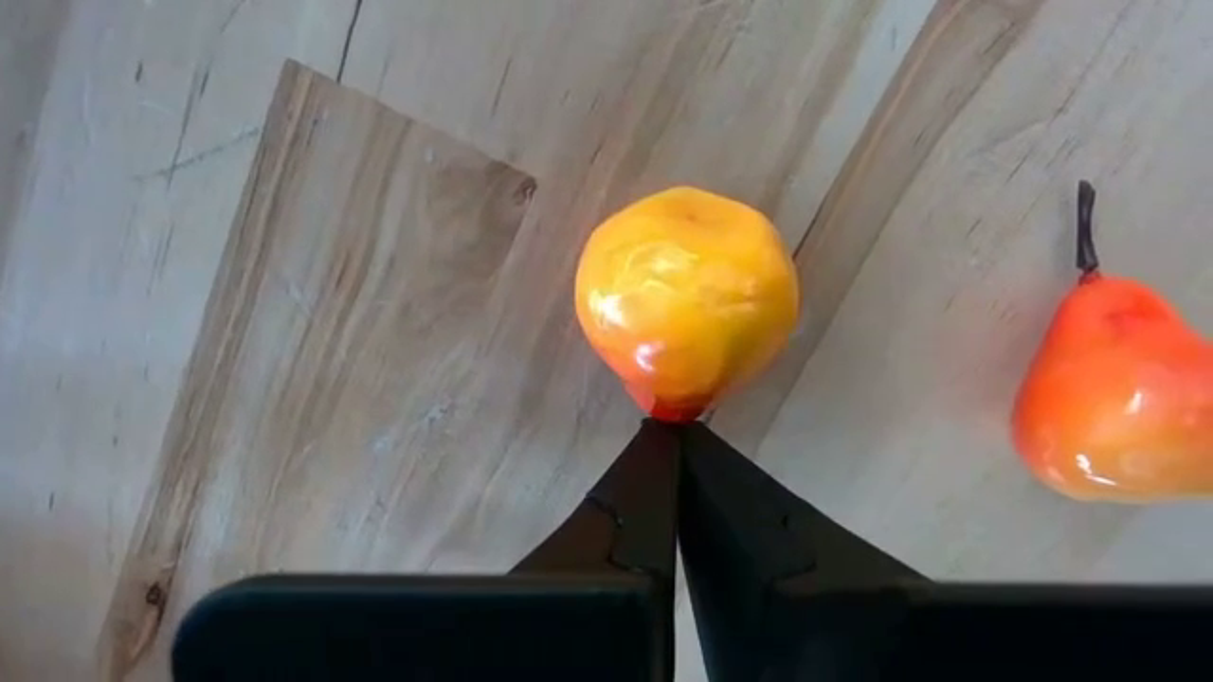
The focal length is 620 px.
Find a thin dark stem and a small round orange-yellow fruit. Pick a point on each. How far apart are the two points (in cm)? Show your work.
Thin dark stem: pixel (1088, 262), depth ~ 10.1 cm
Small round orange-yellow fruit: pixel (688, 294), depth ~ 8.6 cm
Gap in the image plane ~ 6.9 cm
Depth gap = 10.1 - 8.6 = 1.5 cm
Straight-line distance = sqrt(gap in the image plane**2 + depth gap**2) = sqrt(6.9**2 + 1.5**2) = 7.1 cm
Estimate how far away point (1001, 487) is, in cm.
11.5
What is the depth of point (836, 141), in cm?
9.5
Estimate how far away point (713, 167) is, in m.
0.10
